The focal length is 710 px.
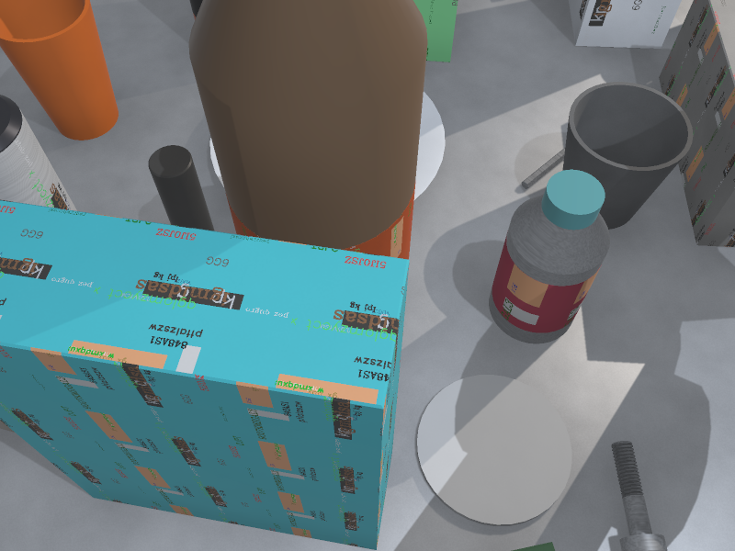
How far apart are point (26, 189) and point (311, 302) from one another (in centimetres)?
24.3

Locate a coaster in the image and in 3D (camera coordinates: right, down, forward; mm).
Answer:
(493, 450), at (73, 102, 413)

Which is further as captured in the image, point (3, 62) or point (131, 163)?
point (3, 62)

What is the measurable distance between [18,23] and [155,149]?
124 millimetres

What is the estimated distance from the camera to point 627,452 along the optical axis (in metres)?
0.400

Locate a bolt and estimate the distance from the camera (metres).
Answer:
[634,502], 0.385 metres

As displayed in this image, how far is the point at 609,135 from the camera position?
1.648ft

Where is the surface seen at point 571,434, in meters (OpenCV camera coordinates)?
(0.121, 0.095, 0.423)

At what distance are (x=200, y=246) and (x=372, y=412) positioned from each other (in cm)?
8.3

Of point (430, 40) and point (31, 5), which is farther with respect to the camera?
point (430, 40)

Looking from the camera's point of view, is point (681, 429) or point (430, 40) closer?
point (681, 429)

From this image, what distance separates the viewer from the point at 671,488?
1.331 feet

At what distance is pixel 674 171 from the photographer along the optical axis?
1.744ft

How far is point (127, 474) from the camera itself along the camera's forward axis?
341 mm

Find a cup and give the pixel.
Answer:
(626, 139)

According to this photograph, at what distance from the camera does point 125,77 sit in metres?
0.586

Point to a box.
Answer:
[203, 368]

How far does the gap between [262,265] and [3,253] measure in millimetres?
89

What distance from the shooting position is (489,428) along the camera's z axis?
1.379 ft

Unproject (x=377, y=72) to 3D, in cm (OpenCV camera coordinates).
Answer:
(0.3, -6.8, 24.0)

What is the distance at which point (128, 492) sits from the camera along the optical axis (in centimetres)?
37.5
